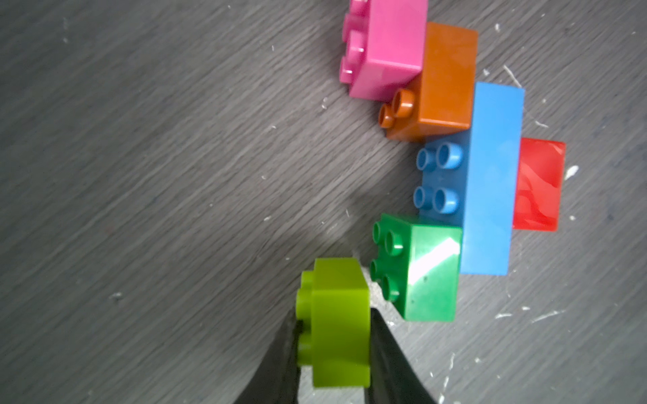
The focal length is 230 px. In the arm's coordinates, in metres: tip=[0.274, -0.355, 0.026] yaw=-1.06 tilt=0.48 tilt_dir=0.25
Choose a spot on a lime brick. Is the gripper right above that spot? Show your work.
Lime brick: pixel (335, 326)
Where the gripper would land: (329, 322)
Gap right in the picture ≈ -0.001 m
Gap up in the picture ≈ 0.011 m
Picture right, in the arm's axes = (cos(yaw), sin(yaw)) = (cos(-1.06), sin(-1.06)) = (0.489, -0.872)
Picture up, in the arm's axes = (-sin(yaw), cos(yaw)) = (0.872, 0.489)
Move = gap right × picture right + gap up × picture up = -0.001 × (0.489, -0.872) + 0.011 × (0.872, 0.489) = (0.009, 0.006) m
Goal = tip + move = (0.274, -0.355) + (0.009, 0.006) = (0.283, -0.349) m
Length of the move = √(0.009² + 0.006²) = 0.011 m
Lined up (within 0.02 m)? 0.011 < 0.02, so yes
